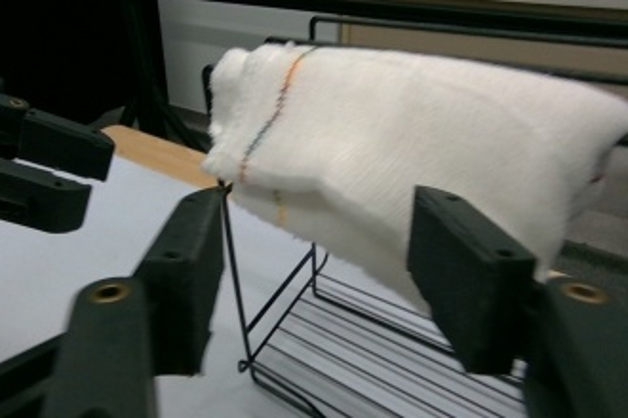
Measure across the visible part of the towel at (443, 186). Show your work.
Real size ≈ 13.1 cm
Edge pixels: (214, 145), (580, 211)
Apparent size = √((580 - 214)² + (211 - 145)²) = 372 px
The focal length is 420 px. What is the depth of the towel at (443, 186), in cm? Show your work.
Distance from the camera = focal length · real size / apparent size = 420 · 13.1 / 372 = 14.8 cm
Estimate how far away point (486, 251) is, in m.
0.072
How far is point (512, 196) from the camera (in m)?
0.120
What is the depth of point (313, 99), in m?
0.154
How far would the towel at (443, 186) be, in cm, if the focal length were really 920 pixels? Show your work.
Distance from the camera = focal length · real size / apparent size = 920 · 13.1 / 372 = 32.4 cm
